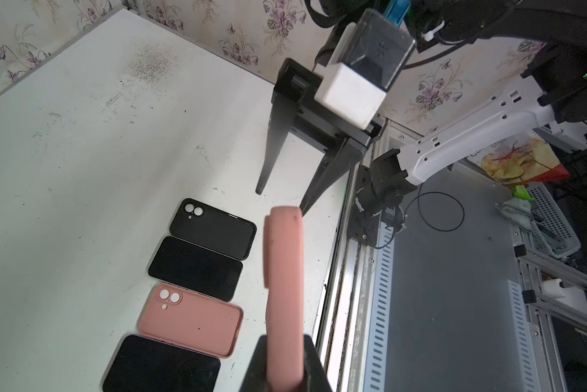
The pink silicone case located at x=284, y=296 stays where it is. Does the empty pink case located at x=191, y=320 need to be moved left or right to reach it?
right
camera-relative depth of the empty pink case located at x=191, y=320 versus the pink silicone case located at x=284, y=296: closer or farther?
farther
